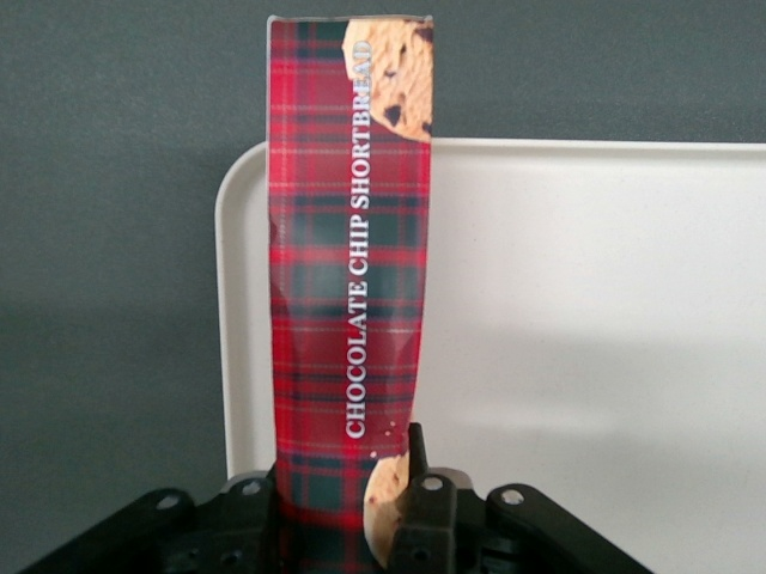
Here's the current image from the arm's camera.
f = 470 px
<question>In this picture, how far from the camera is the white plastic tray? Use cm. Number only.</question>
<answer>22.0</answer>
